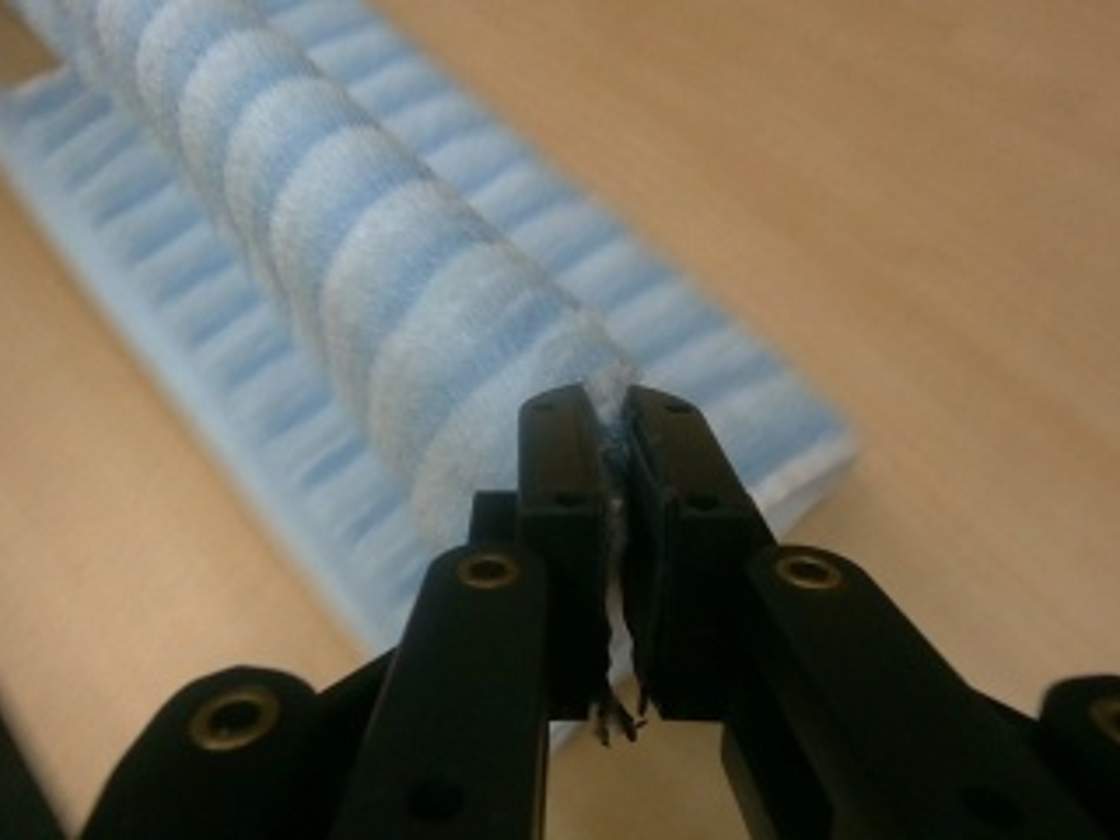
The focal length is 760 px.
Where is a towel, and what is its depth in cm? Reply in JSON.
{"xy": [362, 278], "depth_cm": 14.8}
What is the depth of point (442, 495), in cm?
13.2
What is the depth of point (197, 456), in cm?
19.8
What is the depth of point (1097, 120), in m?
0.24
